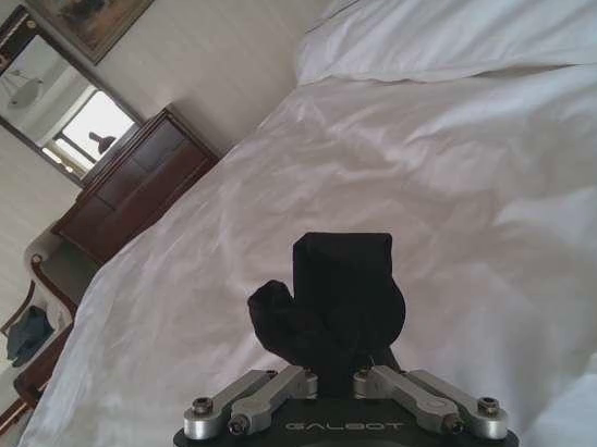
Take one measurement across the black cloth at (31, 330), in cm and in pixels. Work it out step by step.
Real span ≈ 38.8 cm
Edges: (8, 356), (45, 316)
Span in pixels = sqrt((45 - 8)^2 + (356 - 316)^2) = 54 px
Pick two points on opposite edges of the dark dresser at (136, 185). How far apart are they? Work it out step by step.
Real span ≈ 110.4 cm
Edges: (75, 244), (191, 133)
Span in pixels = sqrt((191 - 75)^2 + (244 - 133)^2) = 161 px
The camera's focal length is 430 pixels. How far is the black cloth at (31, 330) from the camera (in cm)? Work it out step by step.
Distance = focal length * real span / span in pixels = 430 * 38.8 / 54 = 309.0 cm
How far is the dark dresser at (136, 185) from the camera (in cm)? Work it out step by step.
Distance = focal length * real span / span in pixels = 430 * 110.4 / 161 = 294.9 cm
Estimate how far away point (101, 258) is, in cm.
299.7
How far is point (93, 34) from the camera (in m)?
2.860
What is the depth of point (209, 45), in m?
3.053
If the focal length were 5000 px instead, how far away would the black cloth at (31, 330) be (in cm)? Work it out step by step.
Distance = focal length * real span / span in pixels = 5000 * 38.8 / 54 = 3592.6 cm
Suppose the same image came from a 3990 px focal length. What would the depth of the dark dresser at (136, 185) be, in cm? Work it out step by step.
Distance = focal length * real span / span in pixels = 3990 * 110.4 / 161 = 2736.0 cm
